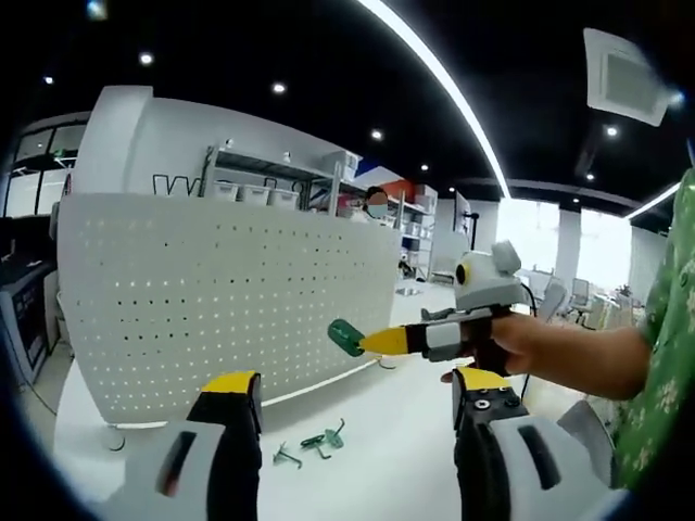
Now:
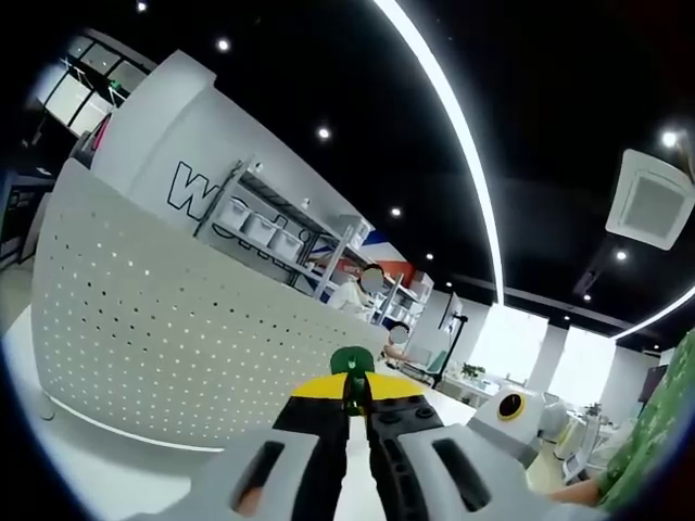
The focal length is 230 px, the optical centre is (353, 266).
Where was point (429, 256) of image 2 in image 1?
[424, 168]
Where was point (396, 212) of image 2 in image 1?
[377, 134]
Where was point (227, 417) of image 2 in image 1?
[279, 368]
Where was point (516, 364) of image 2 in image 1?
[539, 254]
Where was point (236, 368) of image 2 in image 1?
[270, 316]
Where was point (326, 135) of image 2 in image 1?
[281, 88]
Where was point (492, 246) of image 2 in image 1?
[483, 144]
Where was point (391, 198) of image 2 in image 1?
[368, 123]
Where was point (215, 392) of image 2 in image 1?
[260, 347]
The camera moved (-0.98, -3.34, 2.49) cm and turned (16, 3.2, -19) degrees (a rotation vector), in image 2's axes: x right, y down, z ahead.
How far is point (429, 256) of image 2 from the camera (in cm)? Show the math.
Same point in image 1: (424, 168)
Lens distortion: too large to triangulate
Depth by eye ≈ 478.2 cm
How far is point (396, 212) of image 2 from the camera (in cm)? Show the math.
Same point in image 1: (377, 134)
Lens distortion: too large to triangulate
Depth by eye ≈ 366.3 cm
